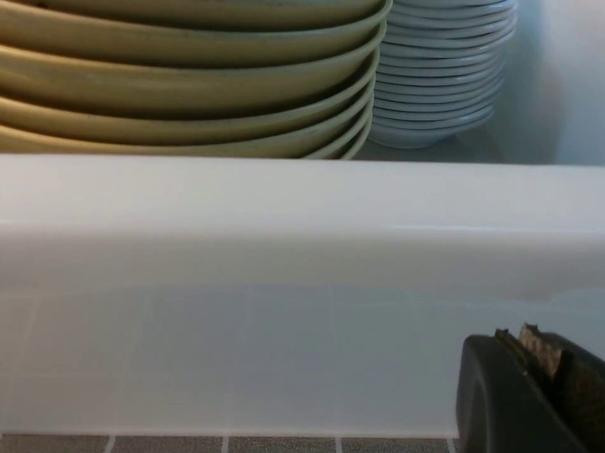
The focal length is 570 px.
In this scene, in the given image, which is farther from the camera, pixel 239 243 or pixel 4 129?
pixel 4 129

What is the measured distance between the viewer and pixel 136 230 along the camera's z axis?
119mm

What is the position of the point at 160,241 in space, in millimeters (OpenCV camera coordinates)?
(-30, 3, 120)

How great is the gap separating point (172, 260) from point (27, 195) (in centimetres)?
3.4

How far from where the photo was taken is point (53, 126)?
184 millimetres

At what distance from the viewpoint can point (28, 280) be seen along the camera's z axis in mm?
132

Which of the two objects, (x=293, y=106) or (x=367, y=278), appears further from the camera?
(x=293, y=106)

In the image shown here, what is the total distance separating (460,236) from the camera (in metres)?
0.116

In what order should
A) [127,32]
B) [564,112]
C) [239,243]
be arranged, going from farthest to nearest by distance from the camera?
[564,112]
[127,32]
[239,243]

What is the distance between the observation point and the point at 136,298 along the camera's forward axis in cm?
13.8

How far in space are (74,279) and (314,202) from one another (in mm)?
59

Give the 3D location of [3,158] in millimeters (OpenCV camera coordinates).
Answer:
(-68, -15, 130)

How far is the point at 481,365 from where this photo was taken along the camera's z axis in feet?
0.349

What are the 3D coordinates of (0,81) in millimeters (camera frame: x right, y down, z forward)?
(-96, -46, 182)

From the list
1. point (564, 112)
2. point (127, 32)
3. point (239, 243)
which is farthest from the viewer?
point (564, 112)

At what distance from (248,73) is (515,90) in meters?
0.277

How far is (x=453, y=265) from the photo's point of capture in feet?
0.403

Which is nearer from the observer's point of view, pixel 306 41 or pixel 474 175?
pixel 474 175

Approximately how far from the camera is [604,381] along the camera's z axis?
8.7cm

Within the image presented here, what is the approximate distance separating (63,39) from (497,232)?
0.136 metres

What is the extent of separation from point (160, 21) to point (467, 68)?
0.243m

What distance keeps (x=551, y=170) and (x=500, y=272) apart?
1.07 inches

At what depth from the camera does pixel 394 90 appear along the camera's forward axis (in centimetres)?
36.9
